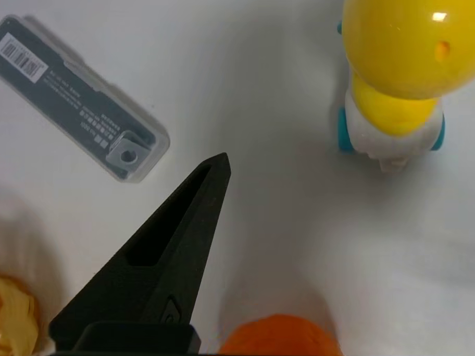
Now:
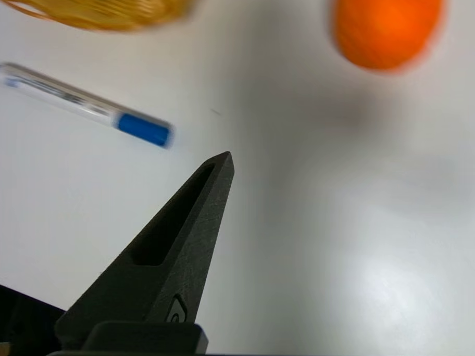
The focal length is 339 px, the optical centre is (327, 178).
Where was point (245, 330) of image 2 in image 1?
out of view
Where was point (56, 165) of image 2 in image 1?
out of view
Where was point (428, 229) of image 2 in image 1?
out of view
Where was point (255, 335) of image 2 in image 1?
out of view
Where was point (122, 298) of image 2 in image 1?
on the gripper
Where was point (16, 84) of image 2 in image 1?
out of view
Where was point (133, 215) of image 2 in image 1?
out of view
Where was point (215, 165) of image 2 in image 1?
on the gripper
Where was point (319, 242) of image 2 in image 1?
out of view
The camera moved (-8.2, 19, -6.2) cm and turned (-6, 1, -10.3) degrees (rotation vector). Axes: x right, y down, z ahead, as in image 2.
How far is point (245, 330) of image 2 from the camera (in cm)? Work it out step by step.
Same point in image 1: out of view, so can't triangulate
Depth by eye ≈ 27.8 cm
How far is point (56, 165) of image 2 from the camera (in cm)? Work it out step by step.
Same point in image 1: out of view, so can't triangulate
Depth by eye ≈ 27.8 cm
